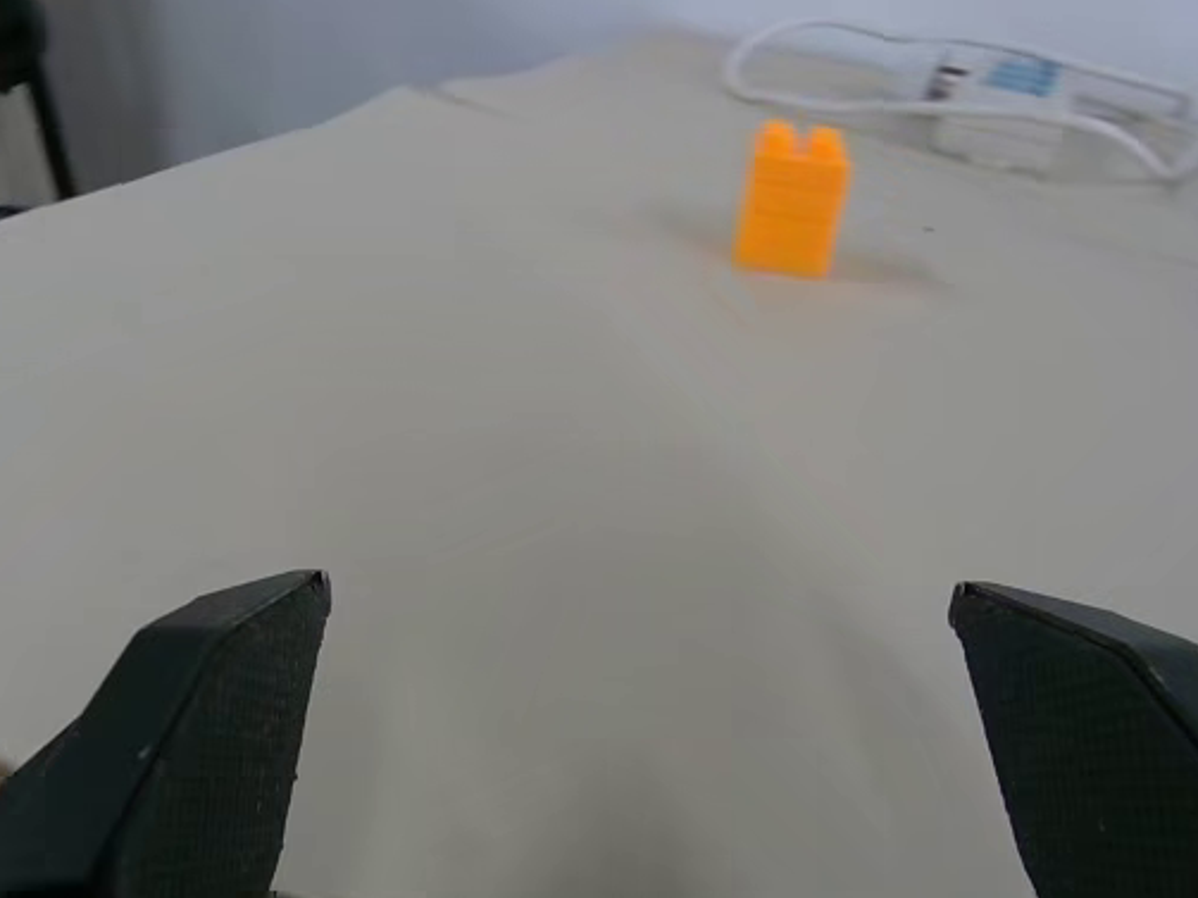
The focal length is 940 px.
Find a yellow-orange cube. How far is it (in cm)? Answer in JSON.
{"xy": [796, 198], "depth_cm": 30.3}
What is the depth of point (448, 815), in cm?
14.0
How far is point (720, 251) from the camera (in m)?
0.330
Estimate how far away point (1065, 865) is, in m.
0.080
